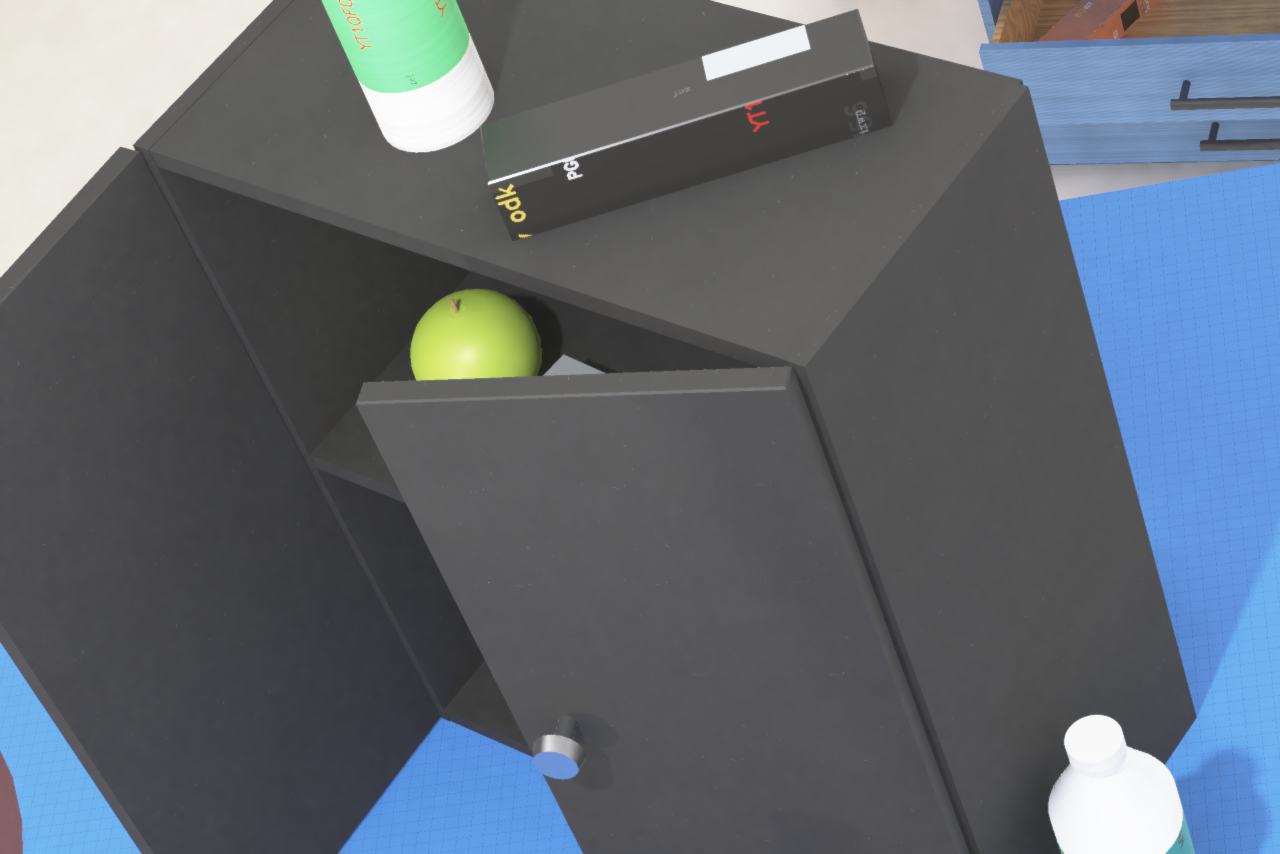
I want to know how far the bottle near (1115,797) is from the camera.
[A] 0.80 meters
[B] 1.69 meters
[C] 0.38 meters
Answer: B
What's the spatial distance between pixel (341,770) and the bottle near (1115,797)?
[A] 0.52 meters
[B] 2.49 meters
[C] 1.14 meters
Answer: A
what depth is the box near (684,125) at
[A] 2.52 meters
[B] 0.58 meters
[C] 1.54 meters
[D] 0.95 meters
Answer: C
